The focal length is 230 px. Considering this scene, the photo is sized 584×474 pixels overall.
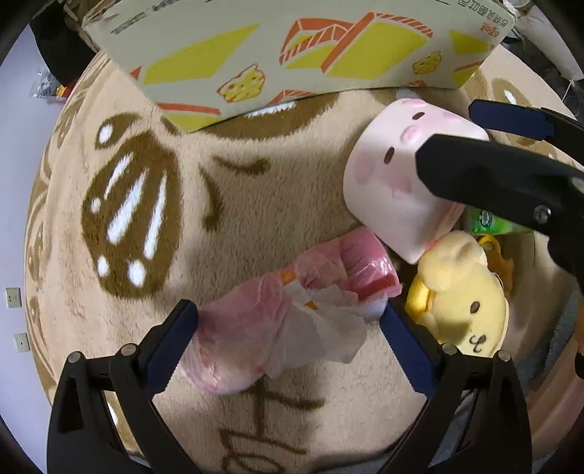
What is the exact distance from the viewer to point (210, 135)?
0.134 m

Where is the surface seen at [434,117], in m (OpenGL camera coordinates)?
(0.063, 0.052, -0.072)

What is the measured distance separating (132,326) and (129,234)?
6.8cm

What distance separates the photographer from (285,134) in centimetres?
13.2

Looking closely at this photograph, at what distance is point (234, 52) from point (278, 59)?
2.4 cm

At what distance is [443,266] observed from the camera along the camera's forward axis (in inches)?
3.28

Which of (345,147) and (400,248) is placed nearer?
(400,248)

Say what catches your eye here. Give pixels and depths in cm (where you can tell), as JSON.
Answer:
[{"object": "crumpled pink plastic bag", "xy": [277, 317], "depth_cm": 9.9}, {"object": "beige rug", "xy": [274, 201], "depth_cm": 12.9}, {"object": "yellow plush dog", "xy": [464, 298], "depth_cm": 8.0}, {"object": "pink pig-face squishy roll", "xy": [394, 175], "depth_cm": 8.1}, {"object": "green tissue pack", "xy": [485, 220]}, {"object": "cardboard box", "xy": [292, 54], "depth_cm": 8.7}]

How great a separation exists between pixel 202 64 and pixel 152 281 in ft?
0.436

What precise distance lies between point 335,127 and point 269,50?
66mm

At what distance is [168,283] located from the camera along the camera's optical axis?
128 mm

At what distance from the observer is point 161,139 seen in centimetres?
13.4

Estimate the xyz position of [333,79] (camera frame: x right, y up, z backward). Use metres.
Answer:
(0.028, 0.100, -0.114)

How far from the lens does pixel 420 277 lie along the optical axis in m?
0.089

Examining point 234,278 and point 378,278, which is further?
point 234,278

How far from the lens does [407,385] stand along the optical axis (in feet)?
0.381

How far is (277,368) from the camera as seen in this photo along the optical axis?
97 millimetres
